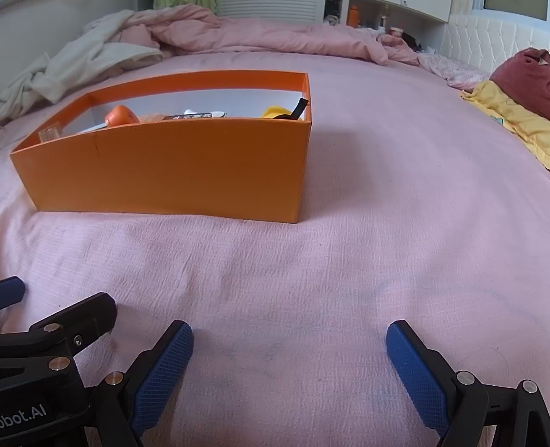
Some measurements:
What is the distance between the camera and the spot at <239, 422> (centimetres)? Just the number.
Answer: 7.3
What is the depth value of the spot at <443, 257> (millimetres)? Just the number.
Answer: 130
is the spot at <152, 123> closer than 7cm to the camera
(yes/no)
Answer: no
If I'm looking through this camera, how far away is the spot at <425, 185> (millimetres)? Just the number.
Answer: 184
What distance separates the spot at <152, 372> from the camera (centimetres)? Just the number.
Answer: 6.6
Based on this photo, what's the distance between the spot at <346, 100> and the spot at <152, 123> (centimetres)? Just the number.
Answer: 30.5
